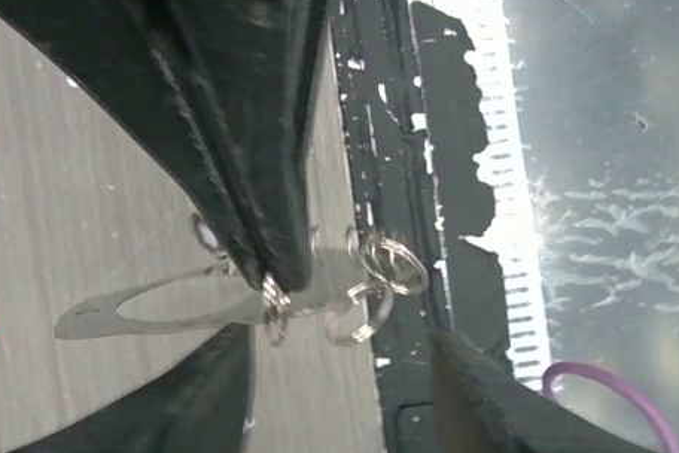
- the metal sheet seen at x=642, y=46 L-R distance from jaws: right by 8.8 inches
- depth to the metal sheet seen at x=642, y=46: 18.9 inches
